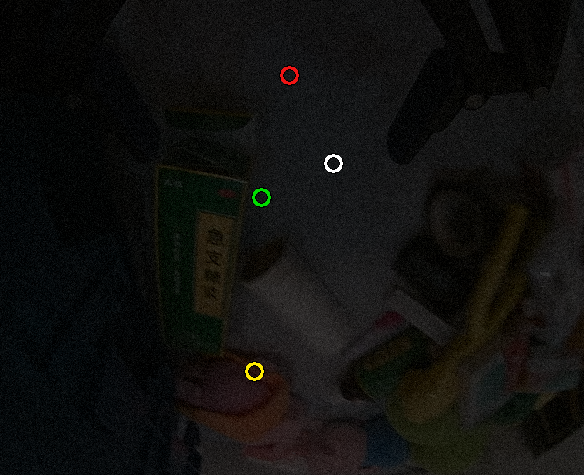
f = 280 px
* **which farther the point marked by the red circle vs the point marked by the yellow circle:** The point marked by the yellow circle
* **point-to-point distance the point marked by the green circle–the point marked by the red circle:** 0.090 m
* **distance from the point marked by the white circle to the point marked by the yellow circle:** 0.203 m
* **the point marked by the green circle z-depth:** 0.199 m
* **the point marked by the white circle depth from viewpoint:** 0.178 m
